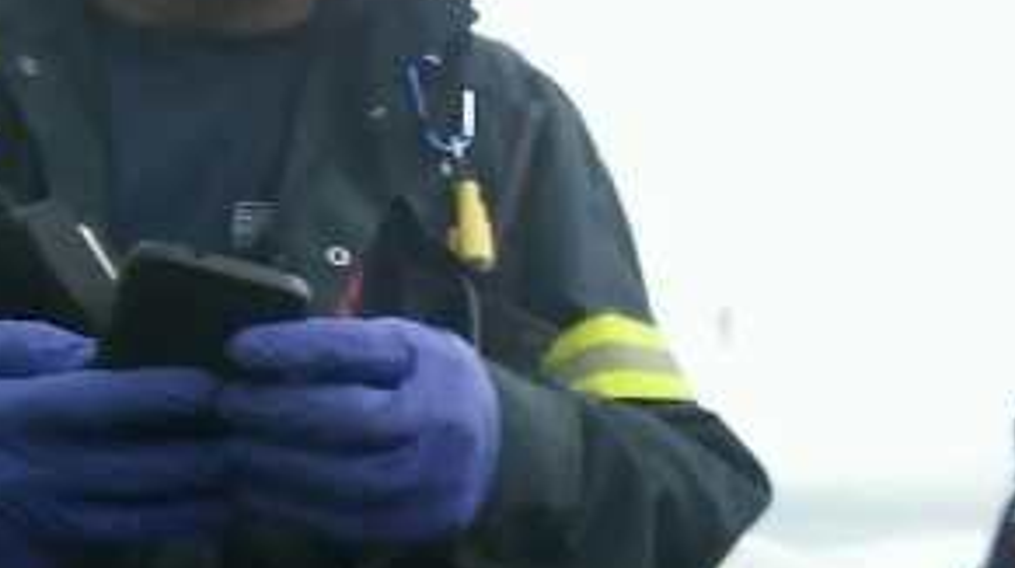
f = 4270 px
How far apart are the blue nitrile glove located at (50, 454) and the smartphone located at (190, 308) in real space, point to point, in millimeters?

77 millimeters.

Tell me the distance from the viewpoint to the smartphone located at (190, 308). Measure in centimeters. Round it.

164 centimeters.

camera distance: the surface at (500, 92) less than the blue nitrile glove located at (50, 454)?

No.

